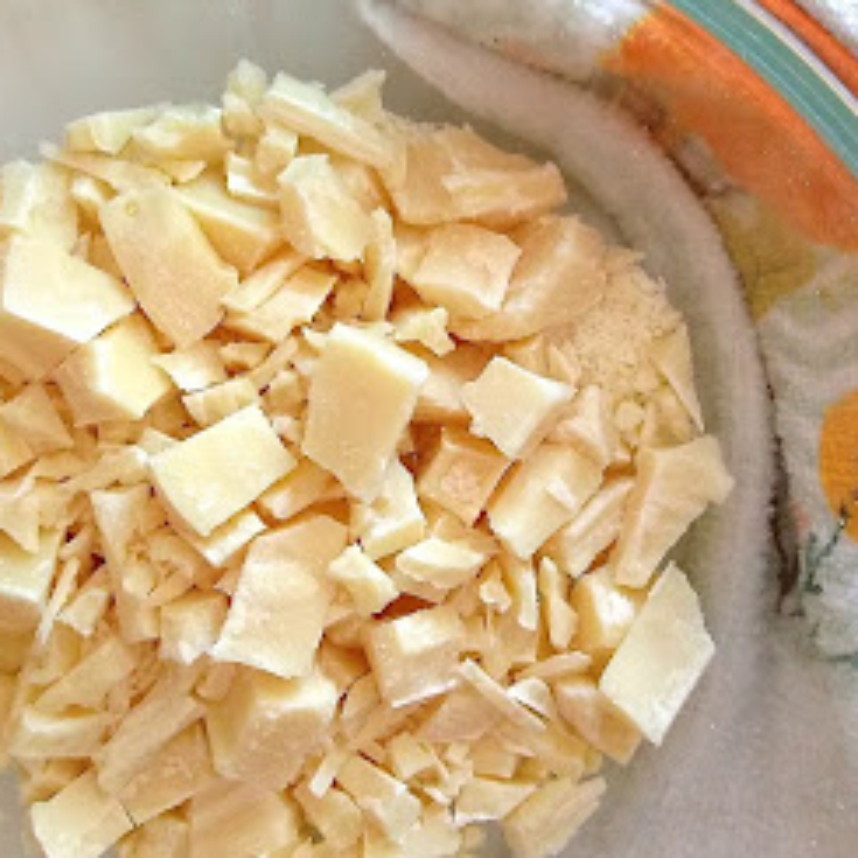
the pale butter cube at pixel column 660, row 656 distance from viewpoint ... 33.6 cm
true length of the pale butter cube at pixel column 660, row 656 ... 1.7 cm
